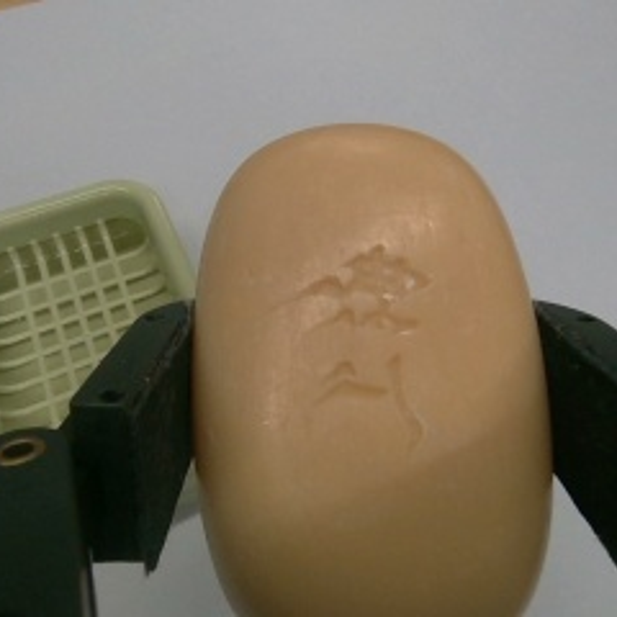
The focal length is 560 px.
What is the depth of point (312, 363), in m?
0.08
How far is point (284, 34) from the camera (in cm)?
32.0
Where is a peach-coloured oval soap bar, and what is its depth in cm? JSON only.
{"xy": [374, 417], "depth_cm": 7.4}
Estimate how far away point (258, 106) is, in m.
0.29
